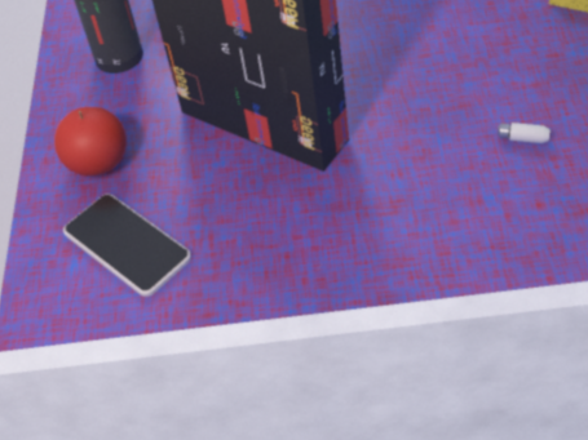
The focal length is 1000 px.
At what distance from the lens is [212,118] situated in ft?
3.818

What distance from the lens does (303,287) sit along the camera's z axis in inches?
40.08

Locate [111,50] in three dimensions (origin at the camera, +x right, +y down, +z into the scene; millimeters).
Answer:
(-225, -209, 1225)

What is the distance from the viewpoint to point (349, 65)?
1.218 m

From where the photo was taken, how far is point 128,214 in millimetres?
1092

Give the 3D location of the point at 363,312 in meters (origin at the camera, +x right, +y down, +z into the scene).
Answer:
(0.053, 0.070, 0.765)

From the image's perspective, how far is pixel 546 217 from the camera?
1.041 metres

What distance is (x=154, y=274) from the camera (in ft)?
3.405

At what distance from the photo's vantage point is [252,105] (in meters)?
1.097

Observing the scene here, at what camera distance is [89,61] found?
1.274m

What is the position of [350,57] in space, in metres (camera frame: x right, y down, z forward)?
(0.070, -0.201, 1.227)

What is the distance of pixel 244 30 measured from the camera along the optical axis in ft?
3.304

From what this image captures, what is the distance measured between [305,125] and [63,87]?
1.173 feet
